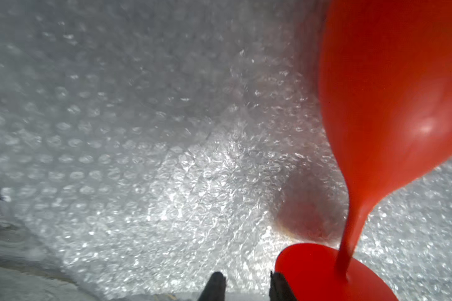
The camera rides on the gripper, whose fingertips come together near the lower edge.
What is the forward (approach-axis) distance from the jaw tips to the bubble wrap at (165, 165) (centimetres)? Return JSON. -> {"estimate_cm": 7.6}
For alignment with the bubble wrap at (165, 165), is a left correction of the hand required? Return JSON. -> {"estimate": true}
